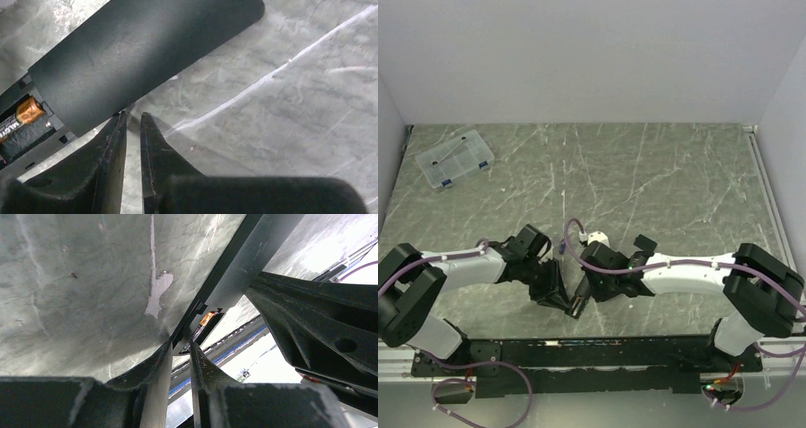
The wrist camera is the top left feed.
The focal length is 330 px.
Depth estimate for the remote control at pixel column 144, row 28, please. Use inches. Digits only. 4.8
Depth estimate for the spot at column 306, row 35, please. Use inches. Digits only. 5.2
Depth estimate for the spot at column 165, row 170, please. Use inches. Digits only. 3.3
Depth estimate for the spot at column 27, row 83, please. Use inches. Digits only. 5.7
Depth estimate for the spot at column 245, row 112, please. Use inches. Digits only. 5.8
